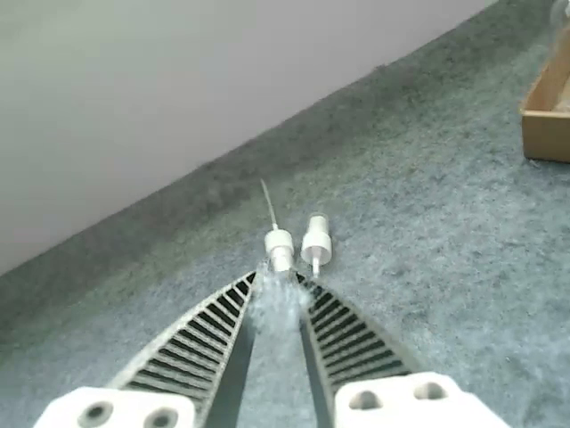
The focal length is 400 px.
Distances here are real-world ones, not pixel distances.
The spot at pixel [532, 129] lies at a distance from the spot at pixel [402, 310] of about 157 millimetres.
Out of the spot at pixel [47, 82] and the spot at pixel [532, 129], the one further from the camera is the spot at pixel [47, 82].
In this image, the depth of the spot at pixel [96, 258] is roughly 450 millimetres.
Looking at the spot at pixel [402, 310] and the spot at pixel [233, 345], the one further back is the spot at pixel [402, 310].
